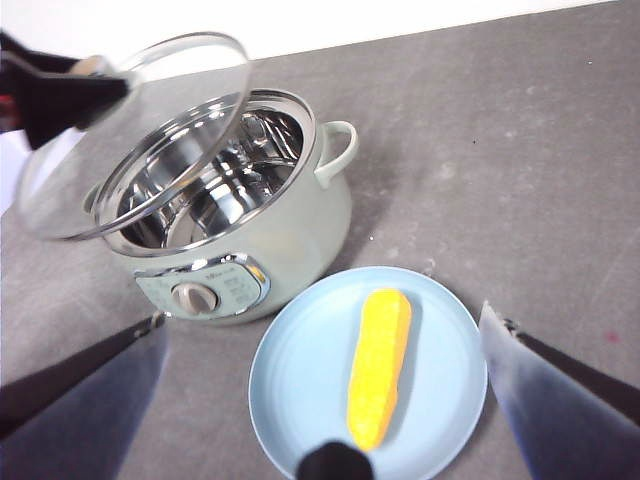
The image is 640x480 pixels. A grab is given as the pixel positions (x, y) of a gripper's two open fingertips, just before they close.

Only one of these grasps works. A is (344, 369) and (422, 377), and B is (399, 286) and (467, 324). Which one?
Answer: A

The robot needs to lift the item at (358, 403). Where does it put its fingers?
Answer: [[349, 369], [416, 377]]

